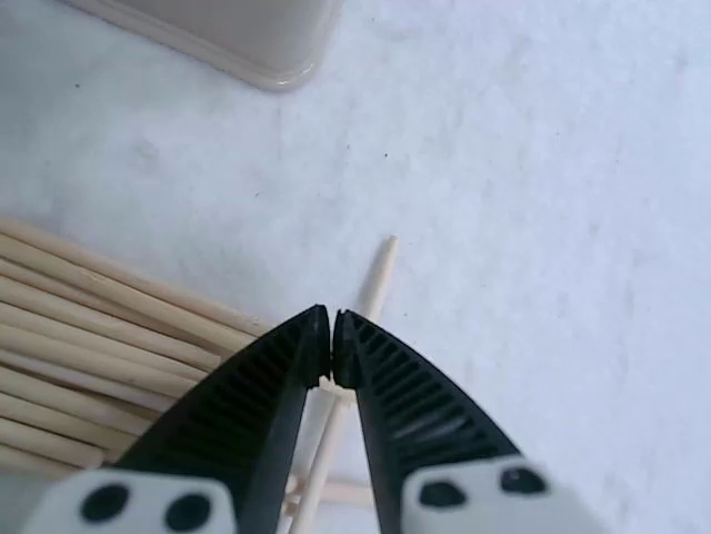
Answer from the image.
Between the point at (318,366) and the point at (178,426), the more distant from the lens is the point at (318,366).
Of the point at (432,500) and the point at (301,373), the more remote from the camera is the point at (301,373).
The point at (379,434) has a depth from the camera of 9.1 centimeters.
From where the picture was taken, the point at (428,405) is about 9.6 centimeters away.
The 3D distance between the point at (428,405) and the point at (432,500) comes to 2.4 centimeters.
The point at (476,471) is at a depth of 7.8 centimeters.
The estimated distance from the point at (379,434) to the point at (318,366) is 4.0 centimeters.
